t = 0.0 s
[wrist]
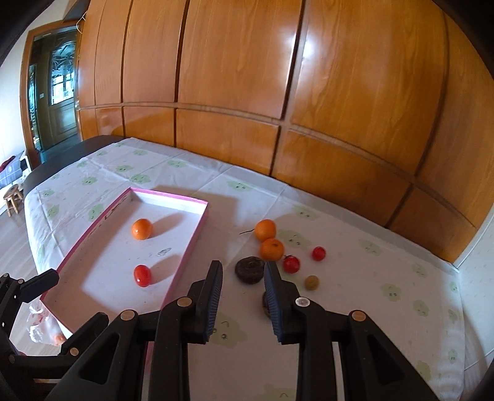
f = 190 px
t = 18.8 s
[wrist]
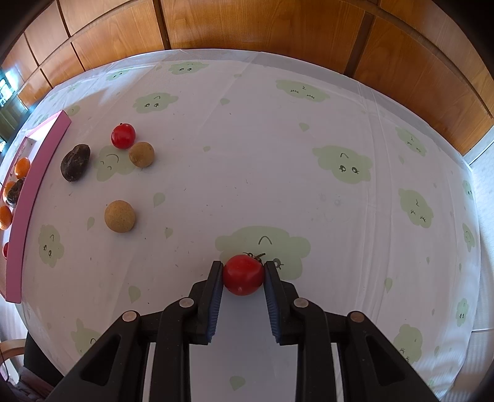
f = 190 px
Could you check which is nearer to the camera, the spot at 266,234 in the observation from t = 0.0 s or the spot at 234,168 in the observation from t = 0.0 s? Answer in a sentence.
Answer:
Out of the spot at 266,234 in the observation from t = 0.0 s and the spot at 234,168 in the observation from t = 0.0 s, closest to the camera is the spot at 266,234 in the observation from t = 0.0 s.
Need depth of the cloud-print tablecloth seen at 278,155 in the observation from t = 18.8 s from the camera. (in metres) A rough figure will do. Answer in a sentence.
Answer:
The distance between the lens and the cloud-print tablecloth seen at 278,155 in the observation from t = 18.8 s is 0.16 m.
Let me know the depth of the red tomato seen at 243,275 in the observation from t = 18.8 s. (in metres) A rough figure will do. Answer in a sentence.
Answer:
The estimated depth of the red tomato seen at 243,275 in the observation from t = 18.8 s from the camera is 0.11 m.
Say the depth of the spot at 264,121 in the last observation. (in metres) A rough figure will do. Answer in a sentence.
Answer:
Looking through the camera, the spot at 264,121 in the last observation is about 0.17 m away.
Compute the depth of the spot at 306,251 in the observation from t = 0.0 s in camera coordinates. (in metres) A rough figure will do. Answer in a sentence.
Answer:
The spot at 306,251 in the observation from t = 0.0 s appears at a camera distance of 0.33 m.
